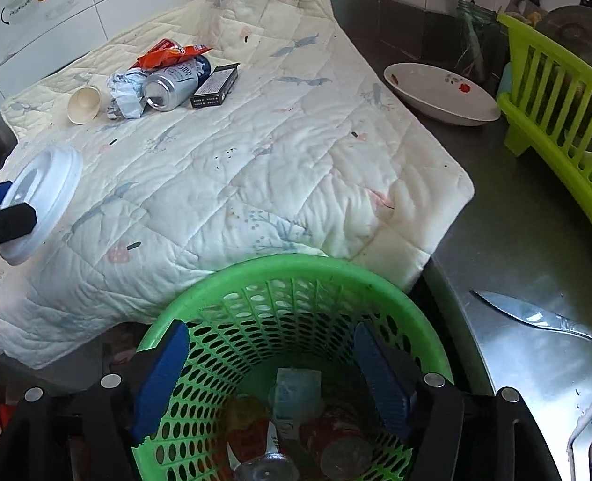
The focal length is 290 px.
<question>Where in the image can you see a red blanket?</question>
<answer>not in this picture</answer>
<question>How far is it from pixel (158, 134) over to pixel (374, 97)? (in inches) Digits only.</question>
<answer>11.2</answer>
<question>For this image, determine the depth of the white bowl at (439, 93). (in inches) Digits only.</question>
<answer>14.7</answer>
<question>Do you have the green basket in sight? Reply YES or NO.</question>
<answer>YES</answer>
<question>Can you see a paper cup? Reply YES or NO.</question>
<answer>YES</answer>
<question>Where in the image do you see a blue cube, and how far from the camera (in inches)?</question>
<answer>no blue cube in this image</answer>
